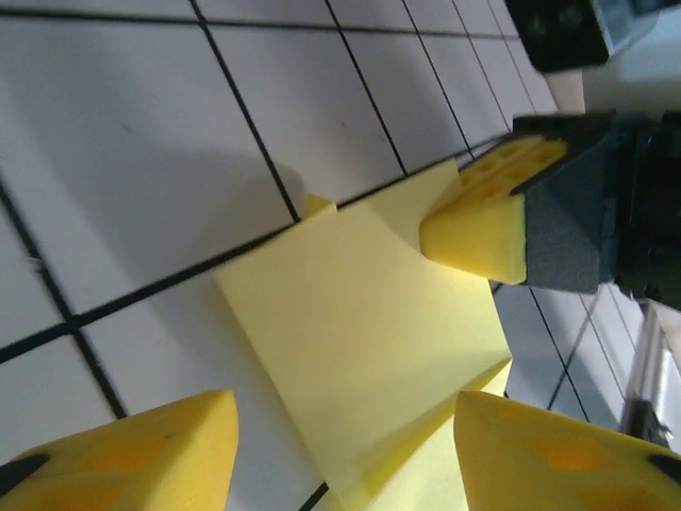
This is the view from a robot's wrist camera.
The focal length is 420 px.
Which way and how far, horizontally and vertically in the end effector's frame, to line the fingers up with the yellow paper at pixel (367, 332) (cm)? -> right by 0.9, then down by 2.5
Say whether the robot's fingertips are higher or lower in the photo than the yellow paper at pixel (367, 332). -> lower
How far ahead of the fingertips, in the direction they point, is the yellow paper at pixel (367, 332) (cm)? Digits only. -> 6.4
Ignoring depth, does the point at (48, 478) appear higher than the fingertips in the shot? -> no
